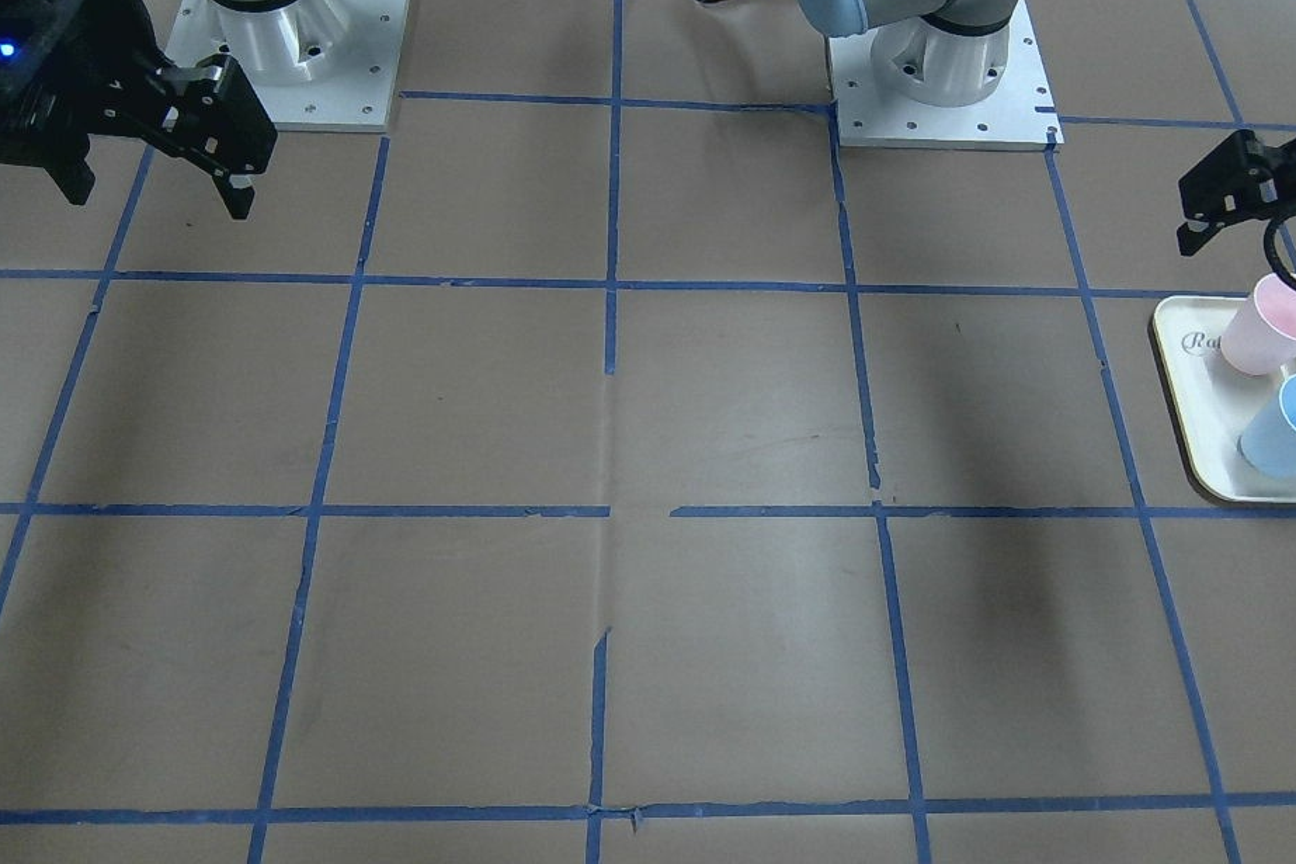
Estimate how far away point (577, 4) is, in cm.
116.0
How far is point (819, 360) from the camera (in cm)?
94.1
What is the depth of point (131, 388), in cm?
89.5
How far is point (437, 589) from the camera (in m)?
0.812
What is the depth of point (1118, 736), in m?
0.775
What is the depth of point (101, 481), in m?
0.844
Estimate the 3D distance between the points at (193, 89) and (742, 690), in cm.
57.5
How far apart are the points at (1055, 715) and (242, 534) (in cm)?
68.8
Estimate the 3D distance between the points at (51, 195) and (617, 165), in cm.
57.3
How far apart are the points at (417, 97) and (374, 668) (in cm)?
62.1
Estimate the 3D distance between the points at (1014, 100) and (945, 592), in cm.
58.0
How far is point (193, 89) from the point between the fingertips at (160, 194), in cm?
11.6
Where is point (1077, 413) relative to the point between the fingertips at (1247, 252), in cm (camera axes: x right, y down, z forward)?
-0.8, 12.2, 26.7
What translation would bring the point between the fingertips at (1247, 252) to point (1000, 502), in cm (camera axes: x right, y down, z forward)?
-10.0, 19.8, 21.0
